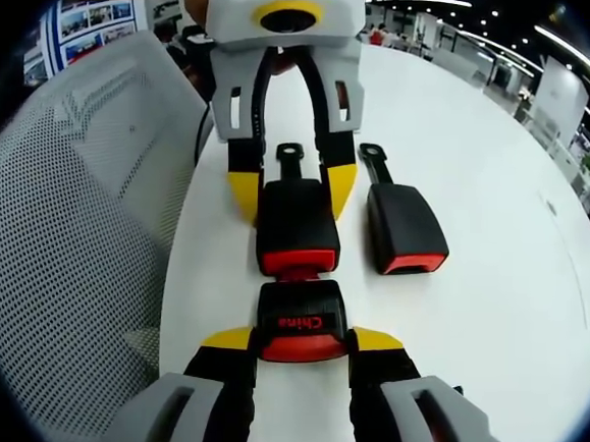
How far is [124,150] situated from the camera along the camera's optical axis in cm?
15.0

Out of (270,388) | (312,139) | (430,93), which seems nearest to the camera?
(270,388)

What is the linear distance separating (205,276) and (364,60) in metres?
0.86

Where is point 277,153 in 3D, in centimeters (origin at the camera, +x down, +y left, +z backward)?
(-7.7, 2.0, -23.8)

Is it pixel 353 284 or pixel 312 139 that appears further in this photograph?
pixel 312 139

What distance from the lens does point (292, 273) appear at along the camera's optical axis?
142 millimetres

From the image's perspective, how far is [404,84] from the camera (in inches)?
18.34

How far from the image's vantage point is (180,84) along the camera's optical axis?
0.23 meters

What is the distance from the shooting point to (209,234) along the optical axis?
17.7 cm

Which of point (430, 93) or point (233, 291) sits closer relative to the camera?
point (233, 291)

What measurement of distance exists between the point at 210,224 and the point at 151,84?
19.4cm

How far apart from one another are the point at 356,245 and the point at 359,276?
27mm

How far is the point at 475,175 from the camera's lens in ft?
0.77

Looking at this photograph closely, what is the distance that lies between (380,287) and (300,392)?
3.77 inches

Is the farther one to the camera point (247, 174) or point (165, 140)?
point (165, 140)

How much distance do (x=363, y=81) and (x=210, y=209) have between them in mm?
472

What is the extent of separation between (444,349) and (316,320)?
0.11 m

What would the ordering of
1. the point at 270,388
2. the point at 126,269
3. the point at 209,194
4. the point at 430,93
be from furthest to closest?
the point at 430,93 > the point at 209,194 > the point at 126,269 > the point at 270,388

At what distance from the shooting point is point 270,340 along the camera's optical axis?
101 mm

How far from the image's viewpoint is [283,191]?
166mm

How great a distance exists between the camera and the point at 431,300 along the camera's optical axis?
0.14m

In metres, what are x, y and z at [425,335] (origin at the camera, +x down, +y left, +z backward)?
(0.086, -0.098, -0.124)

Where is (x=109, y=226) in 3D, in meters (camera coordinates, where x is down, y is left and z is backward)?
(0.004, 0.151, -0.128)
